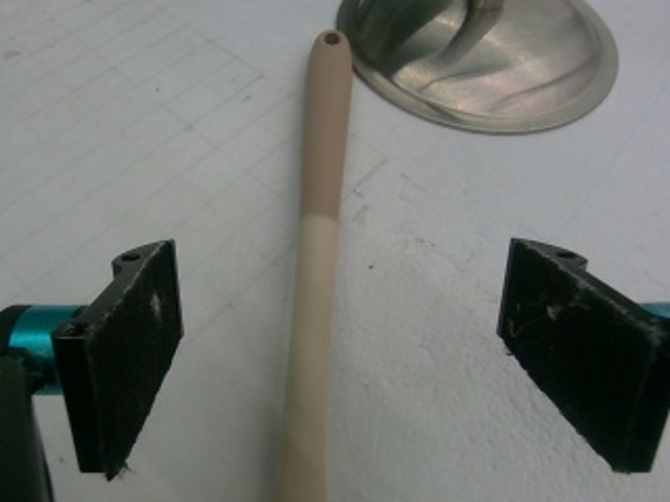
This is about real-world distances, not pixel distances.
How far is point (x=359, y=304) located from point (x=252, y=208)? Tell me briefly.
Close to 0.059 m.
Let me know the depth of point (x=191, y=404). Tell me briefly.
Roughly 0.145 m.
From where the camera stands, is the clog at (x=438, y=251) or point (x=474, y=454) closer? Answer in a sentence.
I don't see the clog anywhere in the frame.
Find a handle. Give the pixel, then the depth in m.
(x=319, y=210), 0.179 m
